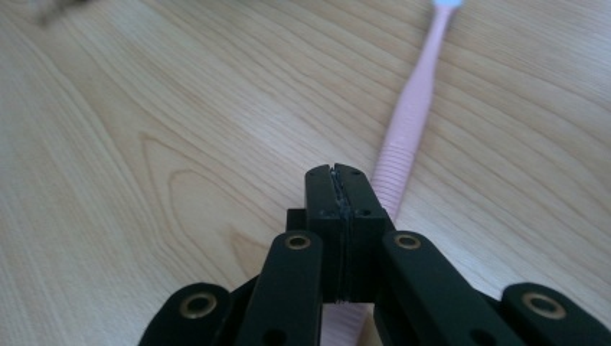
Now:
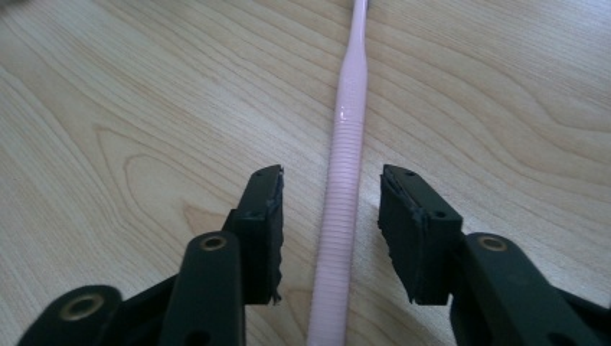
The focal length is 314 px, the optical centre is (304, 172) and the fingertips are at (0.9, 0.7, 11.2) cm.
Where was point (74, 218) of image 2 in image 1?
[111, 234]
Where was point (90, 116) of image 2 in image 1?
[137, 123]
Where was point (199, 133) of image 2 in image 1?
[253, 152]
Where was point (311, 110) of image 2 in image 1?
[380, 137]
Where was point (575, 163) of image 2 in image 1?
out of view
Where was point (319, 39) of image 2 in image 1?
[390, 60]
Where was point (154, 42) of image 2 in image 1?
[210, 51]
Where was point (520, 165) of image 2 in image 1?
out of view
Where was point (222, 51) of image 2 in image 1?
[282, 65]
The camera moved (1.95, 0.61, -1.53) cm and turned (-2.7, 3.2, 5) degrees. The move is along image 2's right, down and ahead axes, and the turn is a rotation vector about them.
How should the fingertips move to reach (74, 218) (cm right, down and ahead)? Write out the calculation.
Match in image 1: (111, 234)
Lens distortion: small
Without the rotation = (111, 234) rotated by (2.7, -3.2, -5) degrees = (94, 238)
Shift in x = 94 - 74 = 20 px
Pixels from centre = 94 - 304 = -210 px
Depth = (focal length * move right - pixels from centre * move ahead) / shift = (314 * 1.95 - (-210) * (-1.53)) / 20 = (612.3 - 321.3) / 20 = 291 / 20 = 14.6 cm
Right of the camera = (x - centre x) * depth / focal length = (74 - 304) * 14.6 / 314 = -10.7 cm
Down from the camera = (y - centre y) * depth / focal length = (218 - 172) * 14.6 / 314 = 2.1 cm
From the fingertips = (right, down, depth) - fingertips = (-10.7, 2.1, 14.6) - (0.9, 0.7, 11.2) = (-11.6, 1.4, 3.4) cm
Between the fingers? no
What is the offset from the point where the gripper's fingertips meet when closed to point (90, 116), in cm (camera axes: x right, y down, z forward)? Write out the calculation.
Match in image 1: (137, 123)
Lens distortion: small
Without the rotation = (137, 123) rotated by (2.7, -3.2, -5) degrees = (108, 122)
Shift in x = 108 - 90 = 18 px
Pixels from centre = 108 - 304 = -196 px
Depth = (focal length * move right - pixels from centre * move ahead) / shift = (314 * 1.95 - (-196) * (-1.53)) / 18 = (612.3 - 299.88) / 18 = 312.42 / 18 = 17.4 cm
Right of the camera ≈ -12.1 cm
Down from the camera ≈ -3.1 cm
From the fingertips = (right, down, depth) - fingertips = (-12.1, -3.1, 17.4) - (0.9, 0.7, 11.2) = (-13.0, -3.8, 6.2) cm
Between the fingers? no
